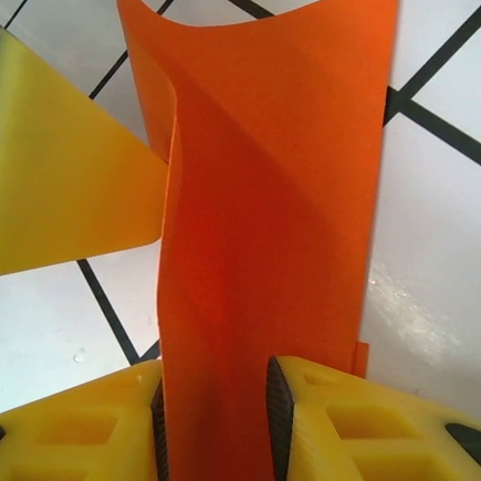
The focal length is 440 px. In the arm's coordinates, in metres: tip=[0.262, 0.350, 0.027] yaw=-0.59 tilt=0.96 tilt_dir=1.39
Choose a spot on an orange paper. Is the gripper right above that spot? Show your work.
Orange paper: pixel (263, 110)
Spot straight below the gripper: (246, 382)
Gap right in the picture ≈ 0.011 m
Gap up in the picture ≈ 0.072 m
Picture right, in the arm's axes = (cos(yaw), sin(yaw)) = (cos(-0.59), sin(-0.59)) = (0.831, -0.556)
Picture up, in the arm's axes = (-sin(yaw), cos(yaw)) = (0.556, 0.831)
Move = gap right × picture right + gap up × picture up = 0.011 × (0.831, -0.556) + 0.072 × (0.556, 0.831) = (0.049, 0.054) m
Target = tip + move = (0.262, 0.350) + (0.049, 0.054) = (0.311, 0.404) m
Distance to move = √(0.049² + 0.054²) = 0.073 m
Lined up (within 0.02 m)? 0.073 ≥ 0.02, so no
